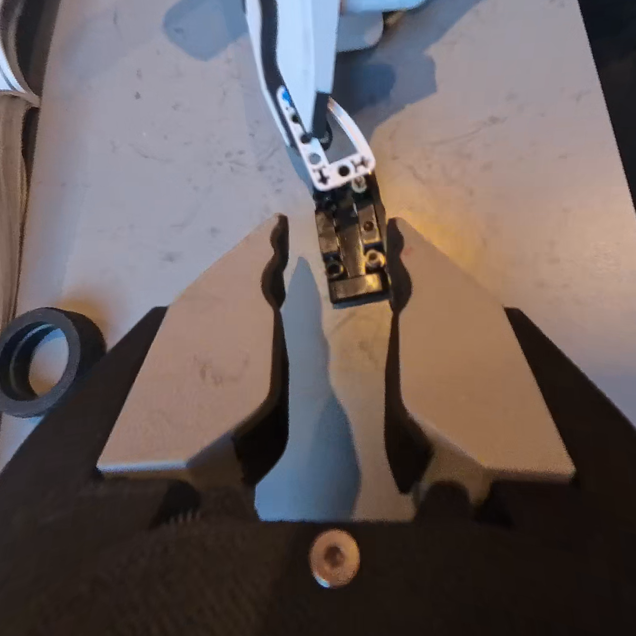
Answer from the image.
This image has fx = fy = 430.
depth at point (550, 387) ... 7.6 centimeters
distance from the grey tabletop at (173, 139) to point (332, 593) ... 20.1 centimeters
estimated 3D distance, point (273, 279) to point (513, 478) ... 6.5 centimeters
the grey tabletop at (173, 139) depth beyond point (176, 310) ... 10.4 centimeters
point (616, 434) z-depth ... 6.8 centimeters
Euclidean point (550, 387)–point (361, 354) ... 9.0 centimeters
